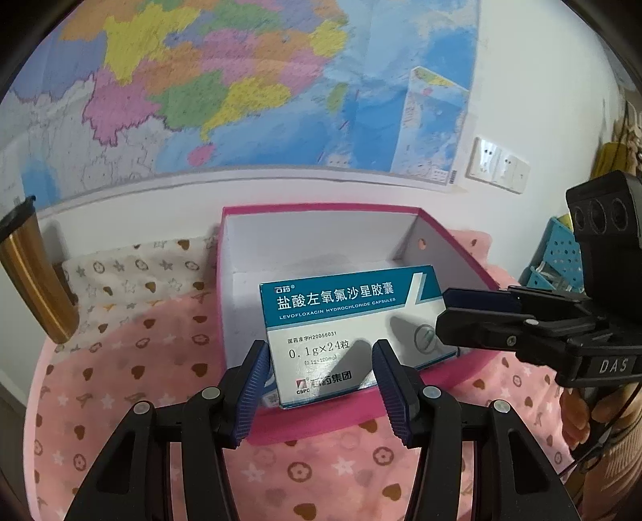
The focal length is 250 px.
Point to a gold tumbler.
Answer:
(36,277)

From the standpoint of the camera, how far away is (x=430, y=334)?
0.136 meters

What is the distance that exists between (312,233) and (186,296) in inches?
7.57

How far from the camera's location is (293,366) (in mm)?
114

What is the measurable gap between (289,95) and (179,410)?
0.314 metres

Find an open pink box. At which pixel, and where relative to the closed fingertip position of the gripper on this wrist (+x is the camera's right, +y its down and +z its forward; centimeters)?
(321, 209), offset (0.0, -12.5, 17.2)

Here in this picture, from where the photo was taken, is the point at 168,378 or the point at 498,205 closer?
the point at 168,378

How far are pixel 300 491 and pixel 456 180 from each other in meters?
0.500

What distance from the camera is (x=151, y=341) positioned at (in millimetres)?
233

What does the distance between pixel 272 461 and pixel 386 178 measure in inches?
15.14

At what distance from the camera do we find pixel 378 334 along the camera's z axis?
13.0 cm

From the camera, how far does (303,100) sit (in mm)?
241

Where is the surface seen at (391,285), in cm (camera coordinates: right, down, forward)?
(4.1, 0.3, 14.2)

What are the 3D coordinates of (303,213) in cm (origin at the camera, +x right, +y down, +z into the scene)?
(-2.2, -8.4, 29.9)

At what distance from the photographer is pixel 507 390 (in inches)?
9.16

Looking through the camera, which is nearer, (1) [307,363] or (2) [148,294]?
(1) [307,363]

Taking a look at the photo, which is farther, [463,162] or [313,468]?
[463,162]

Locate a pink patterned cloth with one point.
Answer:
(161, 401)

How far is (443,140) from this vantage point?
0.318 m

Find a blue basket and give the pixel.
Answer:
(562, 257)

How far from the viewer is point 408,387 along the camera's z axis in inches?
2.99
